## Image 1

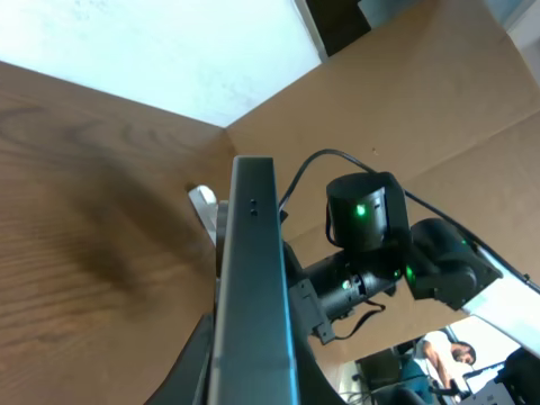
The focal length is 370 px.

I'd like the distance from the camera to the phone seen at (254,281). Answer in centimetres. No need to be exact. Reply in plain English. About 8 centimetres from the camera.
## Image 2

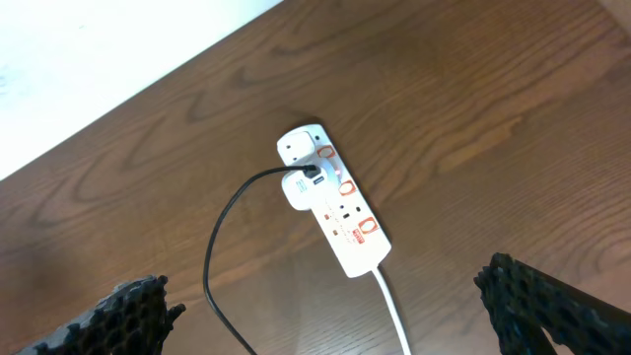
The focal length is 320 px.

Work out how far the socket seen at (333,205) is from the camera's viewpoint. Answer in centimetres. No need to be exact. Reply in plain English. Its depth is about 41 centimetres.
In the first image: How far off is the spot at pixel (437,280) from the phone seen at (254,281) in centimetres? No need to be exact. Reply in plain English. ~30 centimetres
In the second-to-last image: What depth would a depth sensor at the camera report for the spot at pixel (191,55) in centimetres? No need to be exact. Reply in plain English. Roughly 69 centimetres.
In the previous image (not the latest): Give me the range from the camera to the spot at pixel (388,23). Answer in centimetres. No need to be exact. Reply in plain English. Around 104 centimetres.
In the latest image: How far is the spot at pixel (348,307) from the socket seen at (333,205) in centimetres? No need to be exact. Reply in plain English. 13 centimetres
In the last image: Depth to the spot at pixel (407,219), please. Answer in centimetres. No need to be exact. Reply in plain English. Depth: 42 centimetres.
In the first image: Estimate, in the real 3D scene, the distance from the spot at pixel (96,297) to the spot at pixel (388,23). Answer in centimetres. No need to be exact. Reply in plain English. About 102 centimetres.
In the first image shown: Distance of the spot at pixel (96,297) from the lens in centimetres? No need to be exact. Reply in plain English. The depth is 42 centimetres.
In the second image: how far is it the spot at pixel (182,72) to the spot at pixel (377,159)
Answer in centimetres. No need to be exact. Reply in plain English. Best guess: 34 centimetres.
